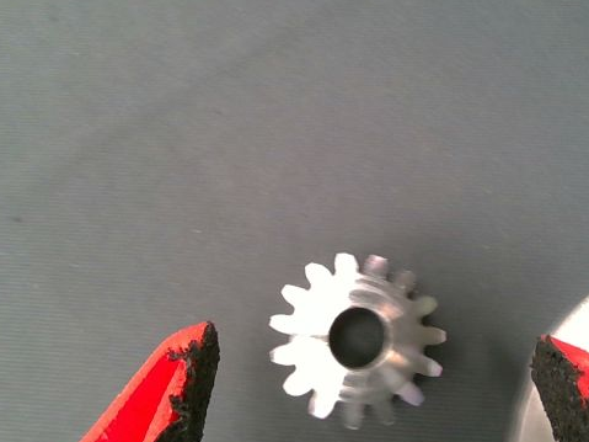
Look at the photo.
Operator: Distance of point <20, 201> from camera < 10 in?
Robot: Yes
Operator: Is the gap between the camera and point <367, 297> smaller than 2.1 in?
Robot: No
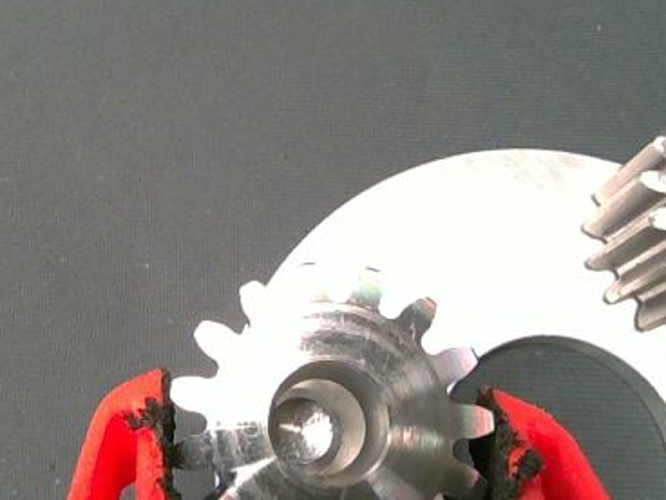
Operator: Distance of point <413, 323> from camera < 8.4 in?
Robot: Yes
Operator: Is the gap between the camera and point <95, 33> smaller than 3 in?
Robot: No
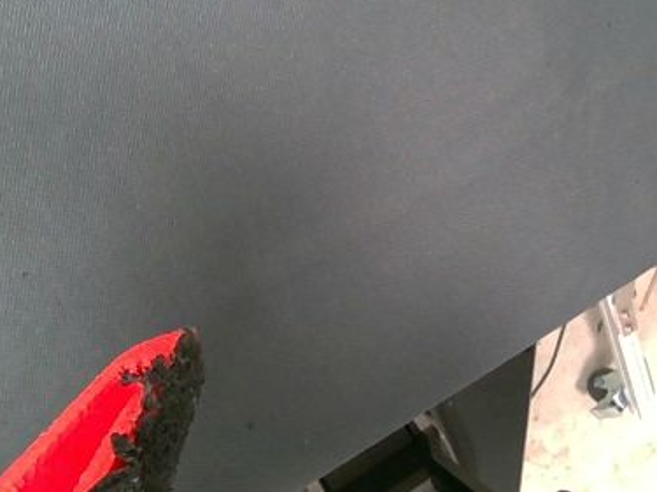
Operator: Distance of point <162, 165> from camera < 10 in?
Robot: Yes
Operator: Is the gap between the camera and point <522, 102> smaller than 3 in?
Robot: No
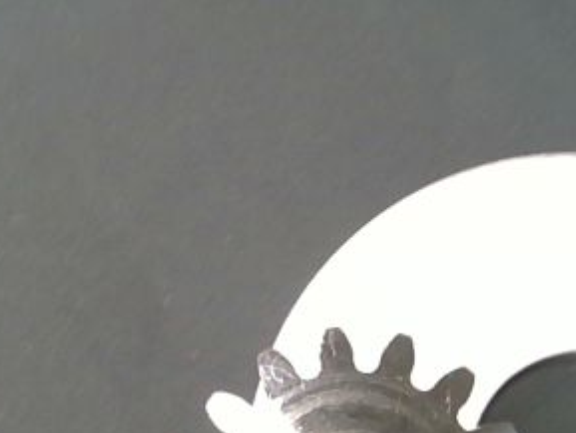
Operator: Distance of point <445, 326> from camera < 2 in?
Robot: No
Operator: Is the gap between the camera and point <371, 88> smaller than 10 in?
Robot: Yes
